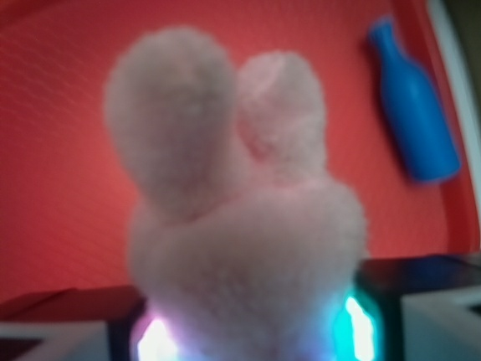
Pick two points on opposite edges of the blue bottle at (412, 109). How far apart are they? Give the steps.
Real span ~ 12.1 cm
Edges: (380, 20), (438, 182)
Span in pixels = sqrt((438 - 380)**2 + (182 - 20)**2) = 172 px
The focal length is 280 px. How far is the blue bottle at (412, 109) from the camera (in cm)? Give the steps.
Distance from the camera = focal length * real span / span in pixels = 280 * 12.1 / 172 = 19.7 cm
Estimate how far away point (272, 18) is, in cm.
18.0
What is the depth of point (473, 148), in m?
0.21
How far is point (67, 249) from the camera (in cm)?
17.1
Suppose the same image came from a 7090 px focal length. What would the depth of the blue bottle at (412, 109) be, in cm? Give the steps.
Distance from the camera = focal length * real span / span in pixels = 7090 * 12.1 / 172 = 498.8 cm
